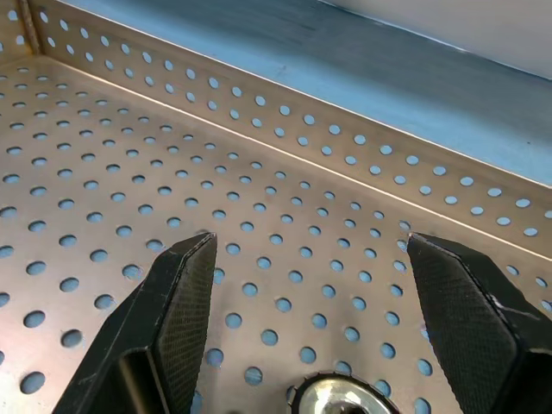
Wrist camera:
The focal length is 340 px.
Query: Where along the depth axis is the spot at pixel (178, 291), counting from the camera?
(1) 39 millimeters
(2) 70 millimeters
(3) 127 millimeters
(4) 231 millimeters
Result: 2
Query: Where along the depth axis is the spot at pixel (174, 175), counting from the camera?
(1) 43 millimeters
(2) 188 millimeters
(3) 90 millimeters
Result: 2
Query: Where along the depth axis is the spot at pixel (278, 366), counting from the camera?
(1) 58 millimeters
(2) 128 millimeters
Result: 2
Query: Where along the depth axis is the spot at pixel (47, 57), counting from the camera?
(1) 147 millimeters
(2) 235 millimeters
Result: 2
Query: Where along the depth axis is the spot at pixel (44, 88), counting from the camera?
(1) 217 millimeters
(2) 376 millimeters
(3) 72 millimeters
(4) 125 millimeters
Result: 1
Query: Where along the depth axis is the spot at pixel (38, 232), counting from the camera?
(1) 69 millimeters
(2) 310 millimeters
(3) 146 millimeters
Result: 3
